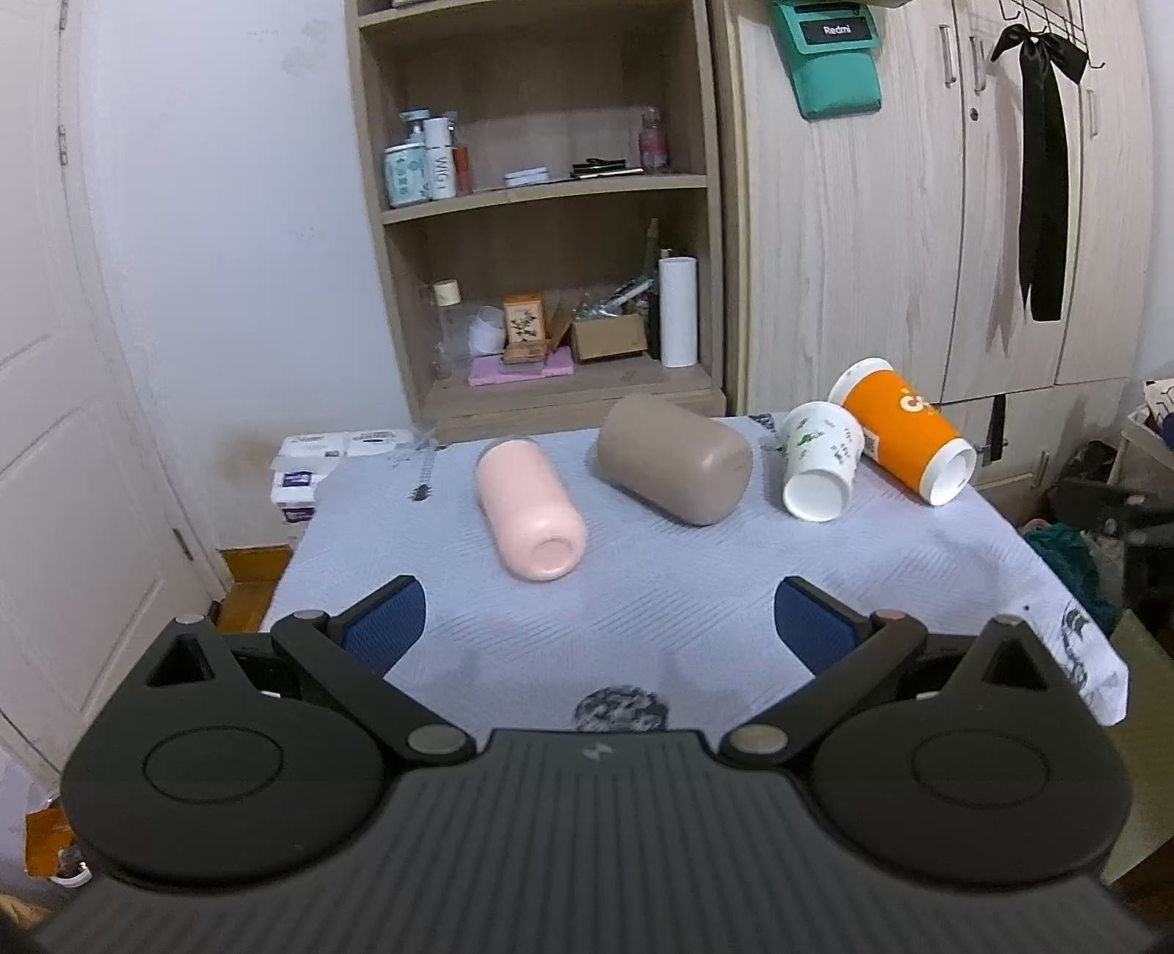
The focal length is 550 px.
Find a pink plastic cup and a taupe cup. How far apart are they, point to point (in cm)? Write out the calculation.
Pink plastic cup: at (530, 511), depth ≈ 35.1 cm
Taupe cup: at (676, 459), depth ≈ 38.6 cm
Offset across the image ≈ 10.5 cm
Depth offset = 38.6 − 35.1 = 3.5 cm
Total distance = √(offset across the image² + depth offset²) = √(10.5² + 3.5²) = 11.1 cm
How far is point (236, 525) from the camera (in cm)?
130.6
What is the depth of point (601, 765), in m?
0.055
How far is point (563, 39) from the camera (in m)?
0.775
